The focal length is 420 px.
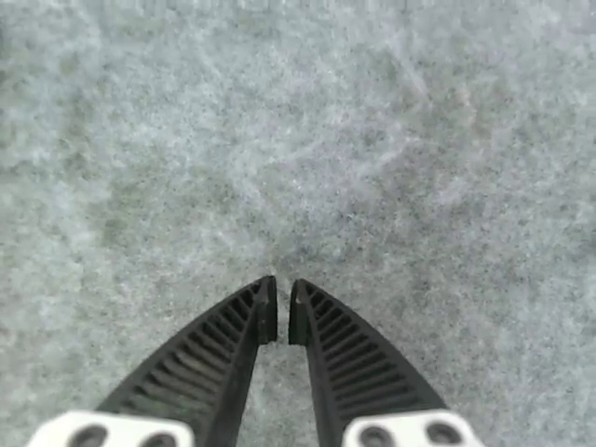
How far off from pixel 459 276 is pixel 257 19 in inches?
4.53

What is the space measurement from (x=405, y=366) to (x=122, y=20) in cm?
13.8

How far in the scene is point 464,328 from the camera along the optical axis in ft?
0.48

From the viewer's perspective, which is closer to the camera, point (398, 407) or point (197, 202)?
point (398, 407)

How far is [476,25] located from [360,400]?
143mm

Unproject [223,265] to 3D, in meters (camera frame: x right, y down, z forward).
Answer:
(-0.023, 0.016, 0.140)

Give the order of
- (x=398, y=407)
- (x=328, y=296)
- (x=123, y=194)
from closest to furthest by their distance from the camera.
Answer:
(x=398, y=407) → (x=328, y=296) → (x=123, y=194)

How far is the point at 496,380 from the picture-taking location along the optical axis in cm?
14.7

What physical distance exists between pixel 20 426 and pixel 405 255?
0.13 meters

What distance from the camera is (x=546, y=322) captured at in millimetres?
152

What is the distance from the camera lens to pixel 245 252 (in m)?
0.14

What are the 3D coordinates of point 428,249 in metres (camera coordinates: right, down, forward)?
(0.048, 0.011, 0.149)

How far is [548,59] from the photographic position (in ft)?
0.53

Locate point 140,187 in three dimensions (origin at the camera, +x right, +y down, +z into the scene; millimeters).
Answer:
(-50, -10, 139)

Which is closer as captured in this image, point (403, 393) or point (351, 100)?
point (403, 393)

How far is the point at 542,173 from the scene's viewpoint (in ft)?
0.52

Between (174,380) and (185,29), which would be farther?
(185,29)

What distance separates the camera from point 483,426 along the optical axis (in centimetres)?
14.5

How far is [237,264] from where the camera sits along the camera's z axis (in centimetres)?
14.0

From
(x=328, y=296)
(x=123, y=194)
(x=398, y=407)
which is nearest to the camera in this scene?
(x=398, y=407)

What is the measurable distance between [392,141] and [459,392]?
90mm

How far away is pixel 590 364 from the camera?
0.15m

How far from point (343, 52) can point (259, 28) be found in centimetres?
3.1
